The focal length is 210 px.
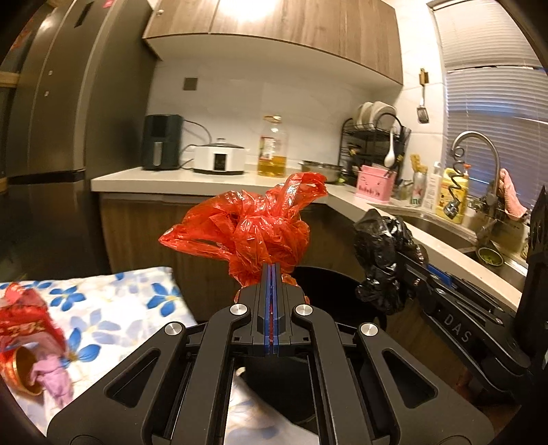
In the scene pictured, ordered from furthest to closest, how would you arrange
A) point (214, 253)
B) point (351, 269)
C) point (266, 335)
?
point (351, 269) > point (214, 253) > point (266, 335)

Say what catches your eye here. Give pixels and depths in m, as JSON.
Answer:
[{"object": "red bag", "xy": [249, 229], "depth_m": 0.132}, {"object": "floral table", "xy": [113, 307], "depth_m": 0.278}]

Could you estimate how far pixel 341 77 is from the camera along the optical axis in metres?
1.113

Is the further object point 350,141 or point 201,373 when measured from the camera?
point 350,141

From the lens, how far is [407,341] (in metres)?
0.345

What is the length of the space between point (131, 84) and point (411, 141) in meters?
1.565

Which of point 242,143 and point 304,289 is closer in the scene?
point 304,289

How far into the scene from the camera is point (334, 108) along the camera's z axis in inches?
49.23

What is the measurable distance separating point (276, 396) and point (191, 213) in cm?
28.7

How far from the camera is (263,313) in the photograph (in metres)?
0.082

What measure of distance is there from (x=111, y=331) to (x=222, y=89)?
1.309 m

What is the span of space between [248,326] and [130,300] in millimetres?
378

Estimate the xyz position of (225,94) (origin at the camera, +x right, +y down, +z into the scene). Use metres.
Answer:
(-0.282, -0.759, 1.105)

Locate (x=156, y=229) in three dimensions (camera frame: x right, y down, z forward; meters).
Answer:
(-0.456, 0.046, 0.737)

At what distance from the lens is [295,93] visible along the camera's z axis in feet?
3.869

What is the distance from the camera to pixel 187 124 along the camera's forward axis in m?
1.105

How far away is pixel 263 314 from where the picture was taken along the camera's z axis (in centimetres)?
8.1

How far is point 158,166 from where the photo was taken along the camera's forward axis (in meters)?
0.899
